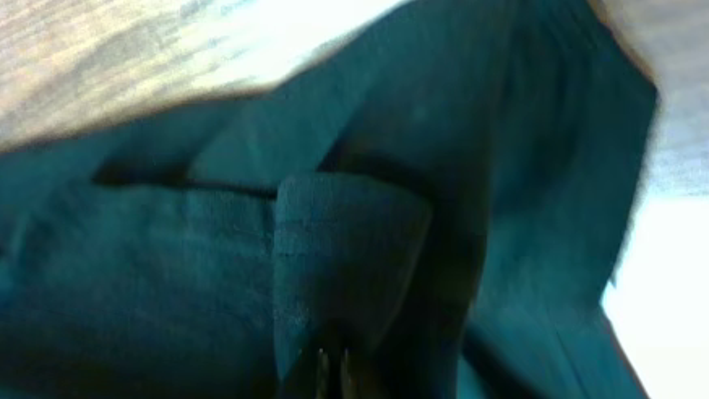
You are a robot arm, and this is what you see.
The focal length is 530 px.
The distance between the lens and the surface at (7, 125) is 0.260 metres.
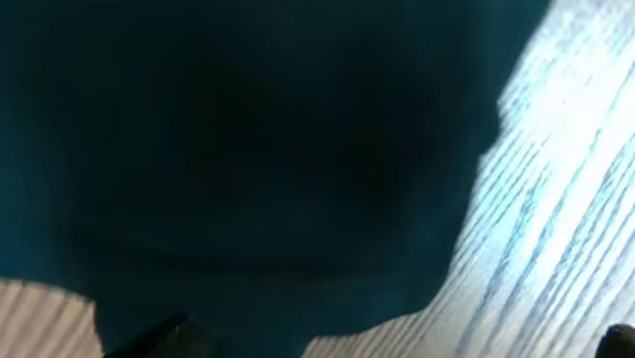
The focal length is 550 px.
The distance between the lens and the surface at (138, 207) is 0.181 metres.
